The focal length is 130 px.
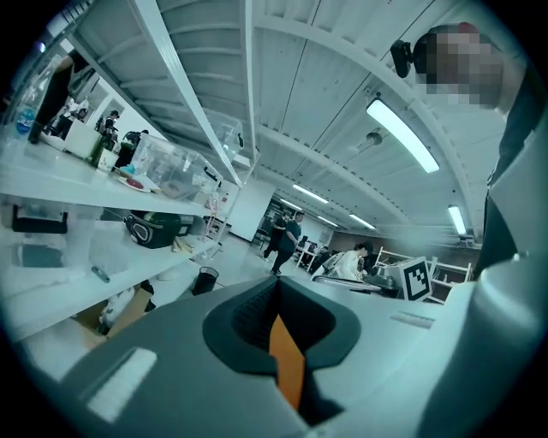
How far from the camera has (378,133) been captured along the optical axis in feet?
3.57

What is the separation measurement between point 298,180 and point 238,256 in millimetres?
3057

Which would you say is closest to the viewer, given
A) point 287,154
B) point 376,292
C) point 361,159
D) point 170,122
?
point 376,292

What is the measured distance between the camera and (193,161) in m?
0.61

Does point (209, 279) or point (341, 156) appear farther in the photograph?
point (341, 156)

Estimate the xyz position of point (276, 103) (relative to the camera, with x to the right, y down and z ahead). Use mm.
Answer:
(23, -1793, 1701)

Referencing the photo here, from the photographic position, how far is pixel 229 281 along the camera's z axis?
193.9 centimetres

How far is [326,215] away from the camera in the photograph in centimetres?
470.3

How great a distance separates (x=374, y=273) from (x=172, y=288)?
148.3 centimetres

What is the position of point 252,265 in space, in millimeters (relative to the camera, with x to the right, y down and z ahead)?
(-594, 1290, 3125)

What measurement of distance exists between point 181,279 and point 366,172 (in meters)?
3.49

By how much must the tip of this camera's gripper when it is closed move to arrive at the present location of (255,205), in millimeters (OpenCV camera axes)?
(-766, -407, 4739)

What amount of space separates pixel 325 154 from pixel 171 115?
2624 mm

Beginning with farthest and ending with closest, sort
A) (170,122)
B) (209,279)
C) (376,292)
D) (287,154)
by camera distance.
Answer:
(287,154), (209,279), (170,122), (376,292)

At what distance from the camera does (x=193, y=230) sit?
1377 millimetres

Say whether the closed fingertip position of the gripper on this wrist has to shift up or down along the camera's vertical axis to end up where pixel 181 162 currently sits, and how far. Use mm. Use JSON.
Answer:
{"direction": "up", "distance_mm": 347}

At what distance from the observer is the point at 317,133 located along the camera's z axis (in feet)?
6.54

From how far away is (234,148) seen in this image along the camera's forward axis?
1.05 metres

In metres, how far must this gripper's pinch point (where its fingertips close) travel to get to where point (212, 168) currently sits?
0.87

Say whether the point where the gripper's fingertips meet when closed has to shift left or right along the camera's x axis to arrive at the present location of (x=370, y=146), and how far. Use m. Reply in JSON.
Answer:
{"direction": "right", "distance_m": 1.526}

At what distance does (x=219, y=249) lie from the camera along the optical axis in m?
3.09

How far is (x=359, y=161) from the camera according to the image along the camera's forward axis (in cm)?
211.8

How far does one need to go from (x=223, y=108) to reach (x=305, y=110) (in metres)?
1.36

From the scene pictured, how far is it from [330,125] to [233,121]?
5.376 feet

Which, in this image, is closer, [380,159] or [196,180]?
[196,180]

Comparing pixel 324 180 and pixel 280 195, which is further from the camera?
pixel 280 195

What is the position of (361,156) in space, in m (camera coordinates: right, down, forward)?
(1.557, -1.068, 1.965)
